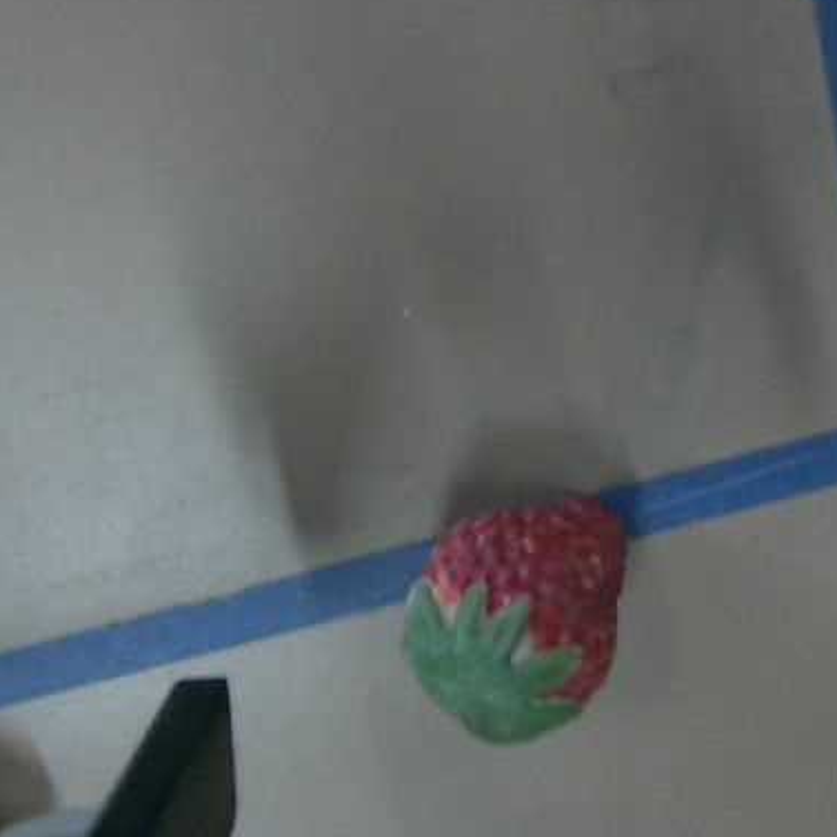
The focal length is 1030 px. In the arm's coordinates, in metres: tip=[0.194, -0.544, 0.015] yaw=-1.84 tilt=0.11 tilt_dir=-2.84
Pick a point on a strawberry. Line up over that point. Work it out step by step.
Strawberry: at (509, 633)
Spot straight below the gripper: (538, 696)
Error right in the picture ~ -0.005 m
Error up in the picture ~ 0.019 m
Picture right, in the arm's axes = (cos(yaw), sin(yaw)) = (cos(-1.84), sin(-1.84)) = (-0.266, -0.964)
Picture up, in the arm's axes = (-sin(yaw), cos(yaw)) = (0.964, -0.266)
Move = error right * picture right + error up * picture up = -0.005 * (-0.266, -0.964) + 0.019 * (0.964, -0.266) = (0.020, 0.000) m
Goal = tip + move = (0.194, -0.544) + (0.020, 0.000) = (0.214, -0.544) m
Distance to move = sqrt(0.020**2 + 0.000**2) = 0.02000 m
Already lined up (within 0.02 m)? 0.02000 >= 0.02, so no
